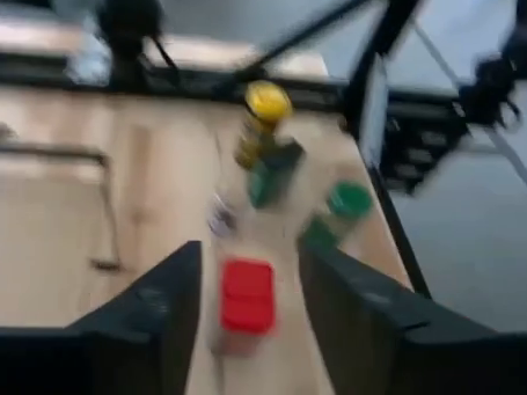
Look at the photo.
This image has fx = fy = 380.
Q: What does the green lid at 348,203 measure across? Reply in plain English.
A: roughly 1.6 inches
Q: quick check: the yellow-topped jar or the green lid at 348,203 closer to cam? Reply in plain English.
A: The green lid.
